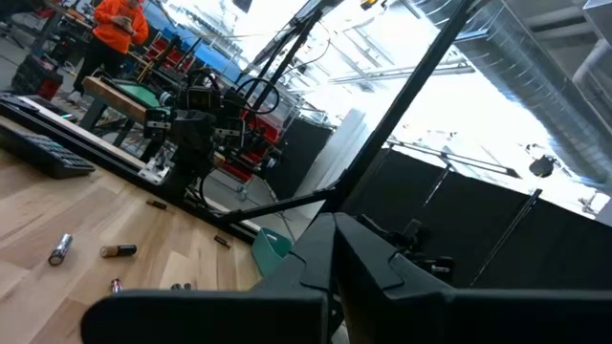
[request] From where this photo was taken, how far away is the surface at (349, 20) (metres)? No need to be exact.
[reply] From where the picture was taken, the surface at (349, 20) is about 3.7 m away.
[request] Check whether the distance from the camera to the surface at (420, 112) exceeds 9.4 m. True or false?
[reply] false
[request] Please compute the straight-line distance between the surface at (368, 91) and the surface at (420, 112). (in metres) No need to be exact.
[reply] The vector from the surface at (368, 91) to the surface at (420, 112) has a length of 0.7 m.
[request] I'd like the distance from the camera to the surface at (368, 91). (in metres) No need to be exact.
[reply] The estimated depth of the surface at (368, 91) from the camera is 4.2 m.
[request] Depth of the surface at (127, 180) from the viewer (metres)? No need to be exact.
[reply] The distance from the camera to the surface at (127, 180) is 0.7 m.
